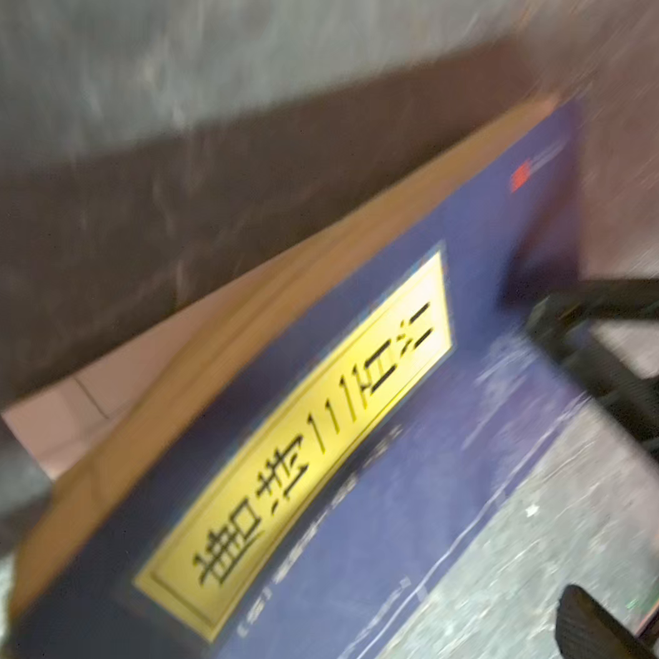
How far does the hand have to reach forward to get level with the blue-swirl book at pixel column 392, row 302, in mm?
Ignoring sideways offset, the blue-swirl book at pixel column 392, row 302 is ahead of the fingertips along the tool axis by 45 millimetres.
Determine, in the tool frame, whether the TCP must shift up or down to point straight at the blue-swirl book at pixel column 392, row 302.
In the end effector's frame, pointing straight at the blue-swirl book at pixel column 392, row 302 requires the gripper to move up.
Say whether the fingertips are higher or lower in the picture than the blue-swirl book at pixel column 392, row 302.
In the picture, the fingertips appear lower than the blue-swirl book at pixel column 392, row 302.
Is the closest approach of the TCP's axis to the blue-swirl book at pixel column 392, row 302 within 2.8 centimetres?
No
